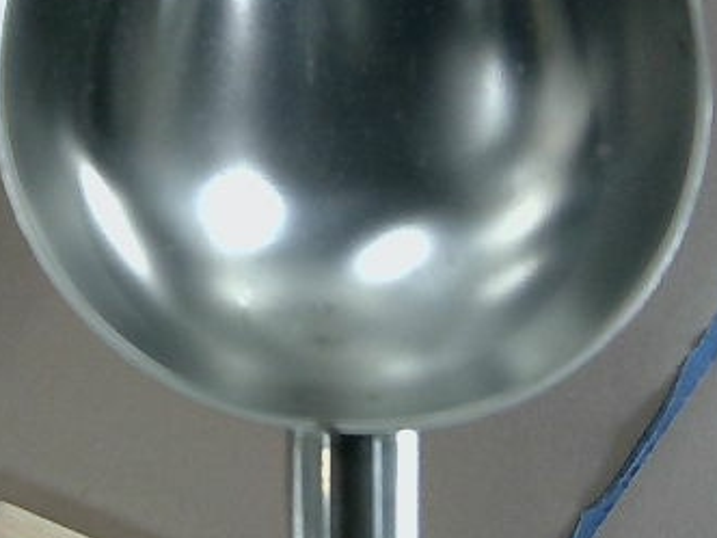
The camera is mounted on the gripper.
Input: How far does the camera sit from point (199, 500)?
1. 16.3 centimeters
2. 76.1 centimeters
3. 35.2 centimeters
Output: 3. 35.2 centimeters
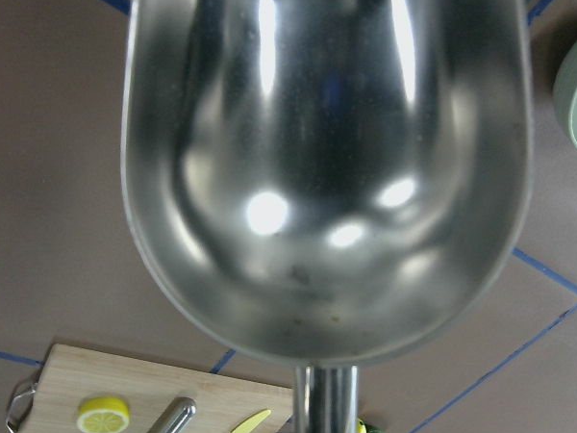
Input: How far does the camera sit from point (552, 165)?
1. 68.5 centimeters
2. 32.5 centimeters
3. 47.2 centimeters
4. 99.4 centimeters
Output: 3. 47.2 centimeters
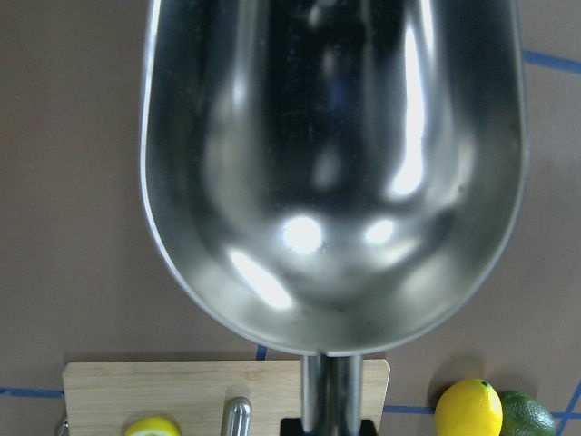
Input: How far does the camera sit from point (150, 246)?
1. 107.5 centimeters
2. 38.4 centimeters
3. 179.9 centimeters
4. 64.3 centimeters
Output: 2. 38.4 centimeters
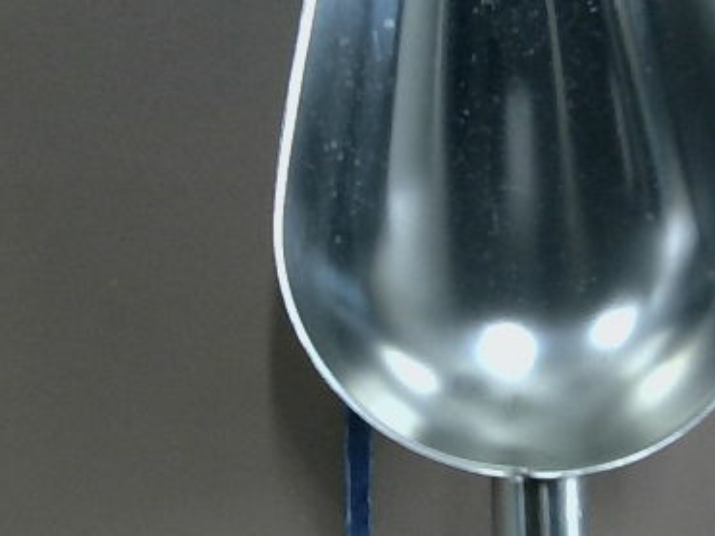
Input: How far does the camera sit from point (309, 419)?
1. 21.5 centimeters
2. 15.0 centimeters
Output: 1. 21.5 centimeters
